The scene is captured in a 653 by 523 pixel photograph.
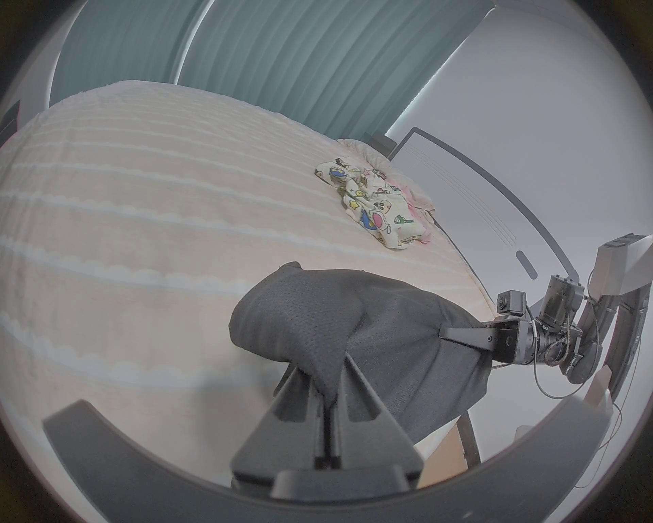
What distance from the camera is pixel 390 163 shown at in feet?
3.62

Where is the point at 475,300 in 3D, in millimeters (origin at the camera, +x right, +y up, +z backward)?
(596, -152, -562)

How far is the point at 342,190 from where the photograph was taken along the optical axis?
0.43 m

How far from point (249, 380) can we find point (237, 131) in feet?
1.82

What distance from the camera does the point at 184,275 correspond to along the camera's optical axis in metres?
0.13

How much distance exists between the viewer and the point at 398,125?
4.231ft

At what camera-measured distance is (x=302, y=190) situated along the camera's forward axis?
338 mm

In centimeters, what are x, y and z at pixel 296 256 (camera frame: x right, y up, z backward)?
(-3.6, 0.7, -21.6)

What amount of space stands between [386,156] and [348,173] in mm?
1213

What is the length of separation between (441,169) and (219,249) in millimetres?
1302

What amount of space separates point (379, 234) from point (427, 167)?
106.1 cm

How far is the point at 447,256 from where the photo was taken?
684 millimetres

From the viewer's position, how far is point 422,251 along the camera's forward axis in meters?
0.51

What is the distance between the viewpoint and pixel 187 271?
132mm

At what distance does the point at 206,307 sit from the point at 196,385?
61 millimetres

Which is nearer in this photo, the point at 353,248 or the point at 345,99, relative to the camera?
the point at 353,248

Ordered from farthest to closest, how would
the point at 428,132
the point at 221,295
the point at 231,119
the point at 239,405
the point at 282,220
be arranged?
the point at 428,132 > the point at 231,119 > the point at 282,220 > the point at 221,295 > the point at 239,405

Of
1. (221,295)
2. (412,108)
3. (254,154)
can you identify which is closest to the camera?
(221,295)

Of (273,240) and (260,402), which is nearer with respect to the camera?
(260,402)

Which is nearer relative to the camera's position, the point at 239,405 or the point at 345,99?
the point at 239,405

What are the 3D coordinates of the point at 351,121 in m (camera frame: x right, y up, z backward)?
(0.228, 1.254, -1.313)

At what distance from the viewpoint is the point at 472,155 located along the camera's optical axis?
2.552 feet

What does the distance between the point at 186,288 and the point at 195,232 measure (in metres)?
0.07
